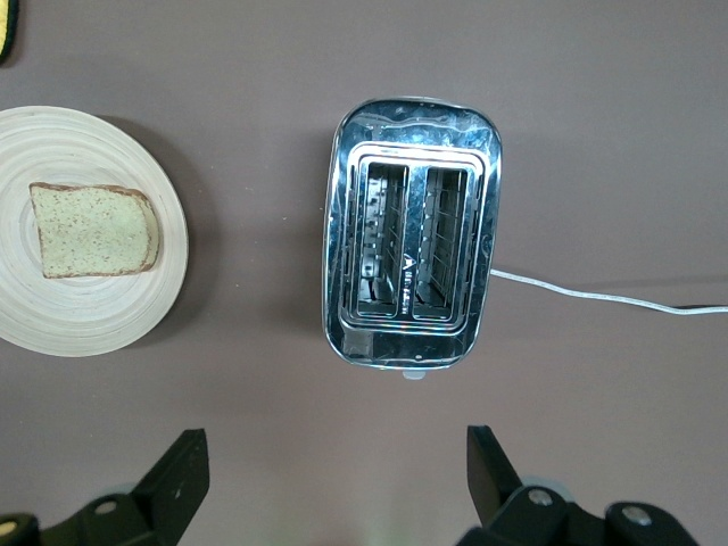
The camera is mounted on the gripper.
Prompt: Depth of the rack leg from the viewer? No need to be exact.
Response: No rack leg in view, so I can't say.

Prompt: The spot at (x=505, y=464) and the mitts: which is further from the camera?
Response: I'd need a view that shows the mitts, and this one doesn't.

Prompt: the depth at the toast at pixel (x=91, y=231)? No need to be exact.
Response: 53 cm

Prompt: Who is nearer to the camera, the spot at (x=356, y=348) or the spot at (x=256, y=189)?
Response: the spot at (x=356, y=348)

